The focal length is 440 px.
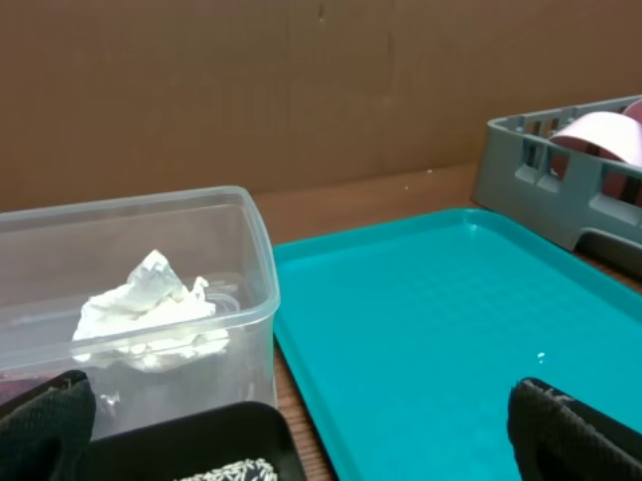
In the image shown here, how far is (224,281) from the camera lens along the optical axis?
40.1 cm

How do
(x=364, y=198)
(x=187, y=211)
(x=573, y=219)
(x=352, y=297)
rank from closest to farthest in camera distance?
1. (x=187, y=211)
2. (x=352, y=297)
3. (x=573, y=219)
4. (x=364, y=198)

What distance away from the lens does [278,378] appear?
1.044 feet

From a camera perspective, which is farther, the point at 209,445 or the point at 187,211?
the point at 187,211

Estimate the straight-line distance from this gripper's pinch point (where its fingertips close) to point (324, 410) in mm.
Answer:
210

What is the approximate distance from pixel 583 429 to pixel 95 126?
1.848 feet

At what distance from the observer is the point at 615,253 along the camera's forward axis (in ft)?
1.438

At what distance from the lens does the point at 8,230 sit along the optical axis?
333mm

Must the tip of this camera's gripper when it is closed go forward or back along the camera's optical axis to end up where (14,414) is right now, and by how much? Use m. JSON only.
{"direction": "back", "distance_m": 0.027}

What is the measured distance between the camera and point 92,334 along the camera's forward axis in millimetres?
300

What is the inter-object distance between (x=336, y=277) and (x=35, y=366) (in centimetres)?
27.6

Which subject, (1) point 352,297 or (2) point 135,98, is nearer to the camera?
(1) point 352,297

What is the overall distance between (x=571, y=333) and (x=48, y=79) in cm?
57.9

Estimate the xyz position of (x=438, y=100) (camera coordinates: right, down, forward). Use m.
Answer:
(0.170, -0.204, 0.642)

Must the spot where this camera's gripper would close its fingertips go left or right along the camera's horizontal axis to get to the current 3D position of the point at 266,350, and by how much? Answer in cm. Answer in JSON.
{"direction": "left", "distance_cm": 2.6}

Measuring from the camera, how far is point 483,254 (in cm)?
46.1

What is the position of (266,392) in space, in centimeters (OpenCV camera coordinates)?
(-3.3, 9.2, 26.2)

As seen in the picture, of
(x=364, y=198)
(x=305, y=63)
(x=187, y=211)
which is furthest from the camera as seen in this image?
(x=364, y=198)

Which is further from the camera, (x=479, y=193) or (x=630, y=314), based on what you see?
(x=479, y=193)

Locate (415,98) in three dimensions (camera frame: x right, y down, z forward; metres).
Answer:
(0.134, -0.204, 0.628)

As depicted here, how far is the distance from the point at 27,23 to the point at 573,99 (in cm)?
77.4

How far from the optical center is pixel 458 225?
1.692 feet

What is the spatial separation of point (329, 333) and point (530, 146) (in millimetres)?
342

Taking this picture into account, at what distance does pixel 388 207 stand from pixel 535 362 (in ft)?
0.946

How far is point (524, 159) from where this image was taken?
20.73 inches

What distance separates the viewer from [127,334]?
0.209 m

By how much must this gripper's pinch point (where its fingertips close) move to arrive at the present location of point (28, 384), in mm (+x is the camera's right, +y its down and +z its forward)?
(-137, 36, 108)
